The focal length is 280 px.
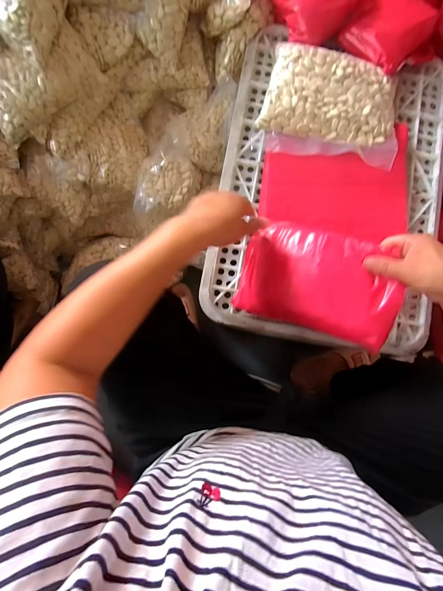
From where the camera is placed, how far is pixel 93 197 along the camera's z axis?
659 mm

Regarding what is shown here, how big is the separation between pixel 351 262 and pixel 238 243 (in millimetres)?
200

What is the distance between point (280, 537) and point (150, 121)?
0.778 m

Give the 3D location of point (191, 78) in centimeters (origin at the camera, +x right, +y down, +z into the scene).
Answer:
(-6.4, -46.0, 59.1)

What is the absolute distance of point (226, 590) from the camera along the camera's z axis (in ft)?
0.552

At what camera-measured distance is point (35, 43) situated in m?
0.478

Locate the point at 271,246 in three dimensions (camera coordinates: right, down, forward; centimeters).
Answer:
(7.9, -7.8, 44.0)

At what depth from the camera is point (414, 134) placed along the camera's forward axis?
0.532 meters

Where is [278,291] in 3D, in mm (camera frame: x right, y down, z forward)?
(86, -6, 423)

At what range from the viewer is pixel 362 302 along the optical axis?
0.375m

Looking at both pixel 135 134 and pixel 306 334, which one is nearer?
pixel 306 334

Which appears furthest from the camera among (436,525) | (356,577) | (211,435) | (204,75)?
(204,75)

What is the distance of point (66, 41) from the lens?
0.511 meters

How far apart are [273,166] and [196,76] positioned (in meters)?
0.286

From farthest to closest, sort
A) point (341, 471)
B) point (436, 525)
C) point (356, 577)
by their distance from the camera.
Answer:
point (436, 525) > point (341, 471) > point (356, 577)

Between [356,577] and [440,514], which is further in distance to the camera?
[440,514]

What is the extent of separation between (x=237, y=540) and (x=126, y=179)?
0.658 metres

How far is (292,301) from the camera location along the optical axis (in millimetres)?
415

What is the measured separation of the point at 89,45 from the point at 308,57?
1.346 ft

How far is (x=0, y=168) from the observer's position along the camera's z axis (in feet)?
1.899

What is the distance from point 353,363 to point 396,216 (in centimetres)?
40.9

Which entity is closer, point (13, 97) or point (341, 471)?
point (341, 471)

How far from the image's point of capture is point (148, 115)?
66.0 centimetres
